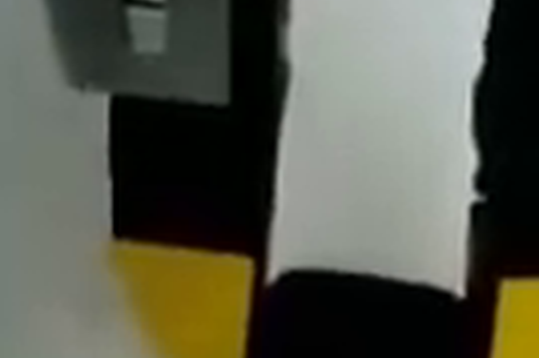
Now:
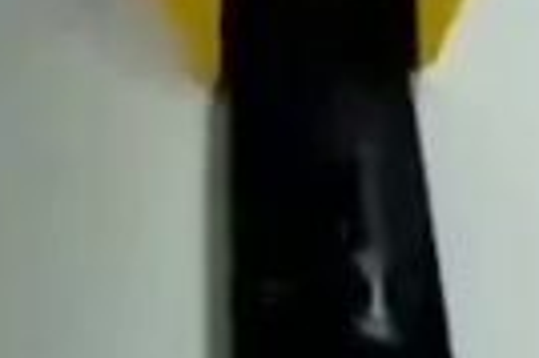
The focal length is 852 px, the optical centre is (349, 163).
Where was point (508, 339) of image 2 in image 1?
out of view
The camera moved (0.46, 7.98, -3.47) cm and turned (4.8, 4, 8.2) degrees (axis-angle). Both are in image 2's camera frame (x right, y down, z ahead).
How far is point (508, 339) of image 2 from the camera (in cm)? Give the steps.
Same point in image 1: out of view, so can't triangulate
Estimated depth ≈ 16.2 cm
